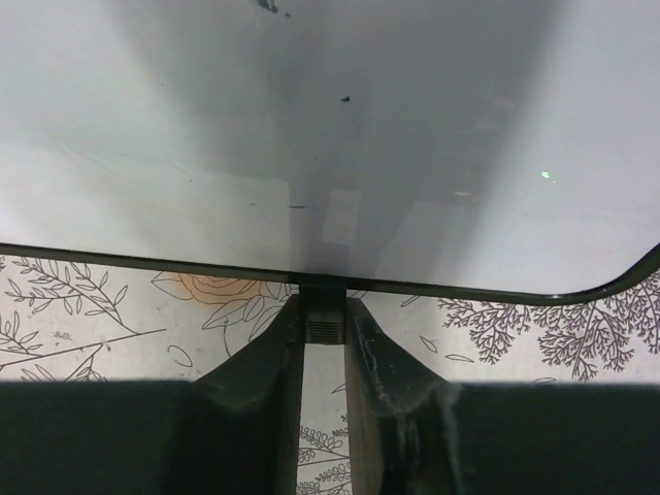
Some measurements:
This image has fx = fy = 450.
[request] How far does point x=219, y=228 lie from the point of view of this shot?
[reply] 10.6 cm.
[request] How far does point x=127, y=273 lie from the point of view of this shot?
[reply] 16.1 cm.
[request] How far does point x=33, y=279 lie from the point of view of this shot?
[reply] 16.3 cm.
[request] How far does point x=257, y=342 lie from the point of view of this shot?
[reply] 10.0 cm.
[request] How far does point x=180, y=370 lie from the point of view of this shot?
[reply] 16.1 cm.
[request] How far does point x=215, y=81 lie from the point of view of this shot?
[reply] 6.8 cm.
